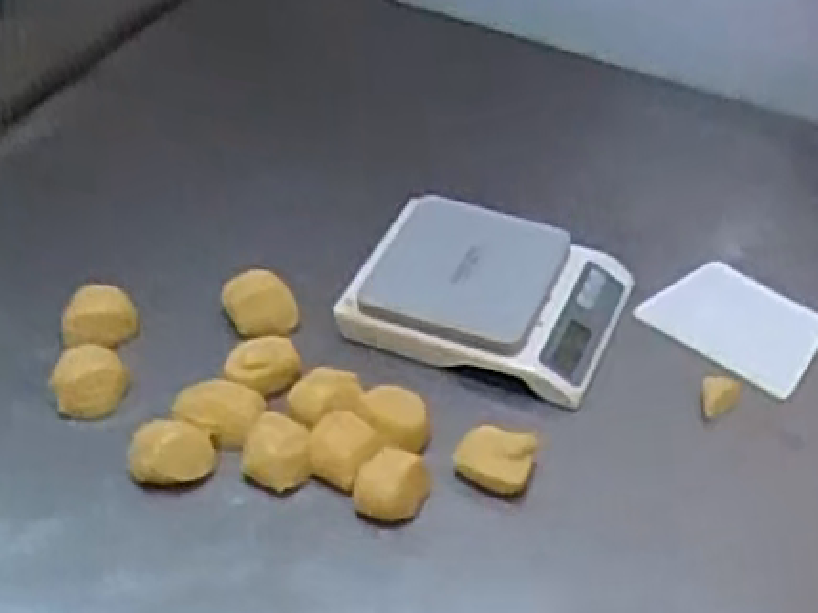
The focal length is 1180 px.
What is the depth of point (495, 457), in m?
0.759
